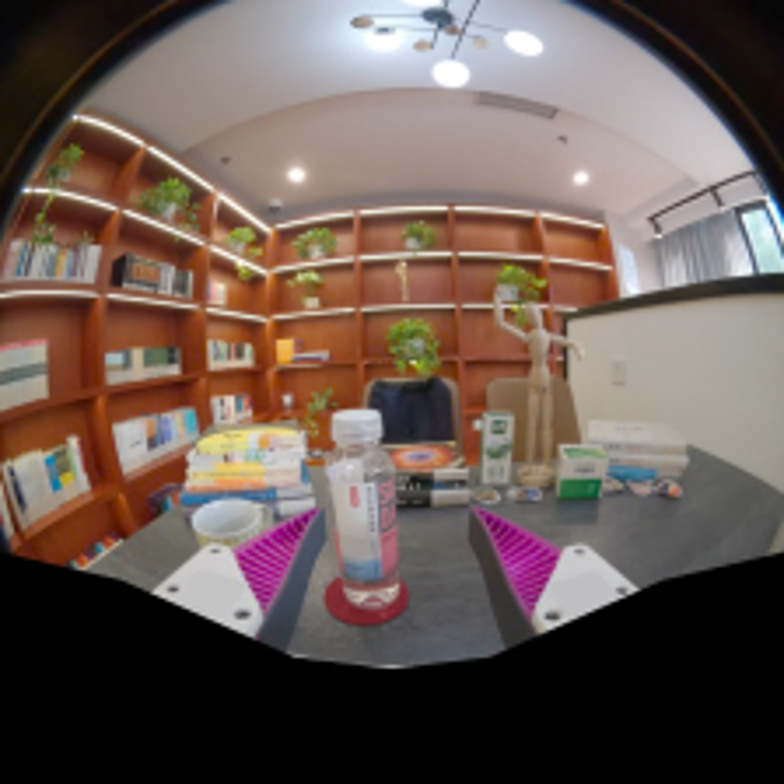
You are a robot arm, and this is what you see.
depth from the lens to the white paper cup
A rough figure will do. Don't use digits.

Twenty-eight centimetres.

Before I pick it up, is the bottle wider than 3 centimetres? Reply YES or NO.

YES.

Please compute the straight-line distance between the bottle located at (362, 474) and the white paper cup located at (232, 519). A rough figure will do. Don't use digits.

Nineteen centimetres.

